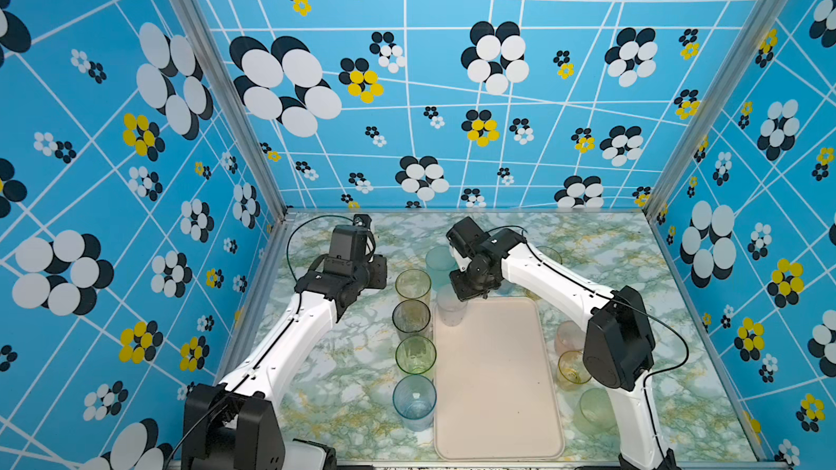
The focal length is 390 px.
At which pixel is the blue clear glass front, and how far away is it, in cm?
(414, 401), 85.5 cm
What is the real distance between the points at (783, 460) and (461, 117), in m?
1.035
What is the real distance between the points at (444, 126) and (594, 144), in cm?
42.5
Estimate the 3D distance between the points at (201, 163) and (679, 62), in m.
1.121
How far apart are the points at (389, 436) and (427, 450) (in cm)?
8.8
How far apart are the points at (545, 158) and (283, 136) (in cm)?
74.2
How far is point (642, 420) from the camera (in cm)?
59.4
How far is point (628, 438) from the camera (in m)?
0.631
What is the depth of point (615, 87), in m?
0.956
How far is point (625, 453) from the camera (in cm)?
65.9
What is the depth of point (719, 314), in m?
0.961
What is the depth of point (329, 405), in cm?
85.6
